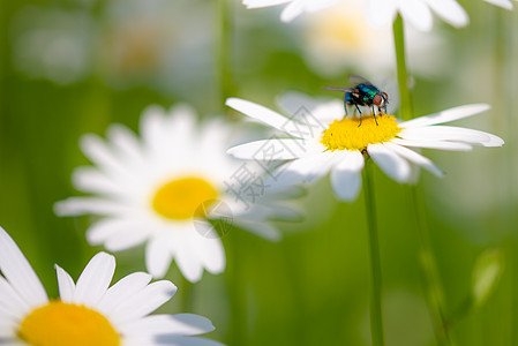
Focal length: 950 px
Given 2 inches, is the blooming white daisy at <355, 141> nearer the camera than that?
no
How much distance lies between the yellow flower center at <360, 133> and the metallic blue fly at <362, 96>, point to point? [inches] Answer in a sentence.
Measured point to point, the yellow flower center at <360, 133> and the metallic blue fly at <362, 96> are 0.6 inches apart.
In this picture, how far from the camera is the yellow flower center at <360, 133>? [inches] Answer in a sentence.
The distance from the camera to the yellow flower center at <360, 133> is 5.9 inches.
Depth to the metallic blue fly, please. [inches] Answer in a sentence.
The metallic blue fly is at a depth of 6.4 inches.
What is the depth value of the point at <323, 261>? [inches] Answer in a sentence.
From where the picture was taken, the point at <323, 261> is about 9.5 inches away.
Find the distance between the point at <25, 189> and the camera. [inches] Answer in a sentence.
The point at <25, 189> has a depth from the camera of 9.3 inches.
Which is further into the scene, the point at <211, 177> or the point at <290, 6>? Answer in a sentence.
Ranking the point at <211, 177> and the point at <290, 6> by depth, the farther comes out as the point at <211, 177>.
